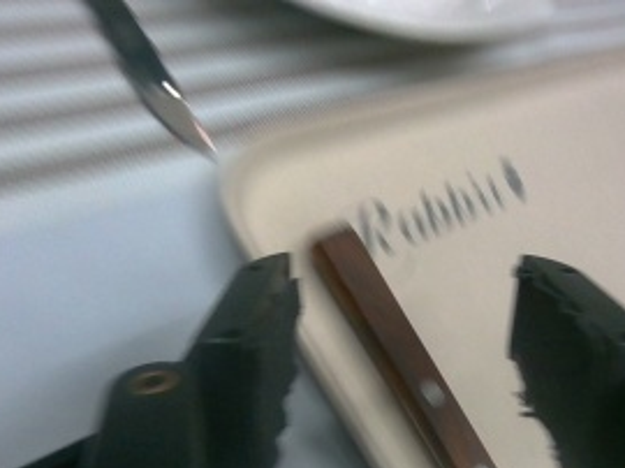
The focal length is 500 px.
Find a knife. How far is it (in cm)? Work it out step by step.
Pixel: (346, 269)
Edge pixels: (405, 411), (445, 386)
Size in pixels = √((445 − 405)² + (411 − 386)²) = 47 px
Actual size ≈ 1.4 cm
Depth = focal length × actual size / size in pixels = 500 × 1.4 / 47 = 14.9 cm
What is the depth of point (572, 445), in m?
0.08
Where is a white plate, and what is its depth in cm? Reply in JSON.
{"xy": [438, 26], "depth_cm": 20.4}
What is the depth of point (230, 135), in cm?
18.9
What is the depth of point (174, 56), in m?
0.20
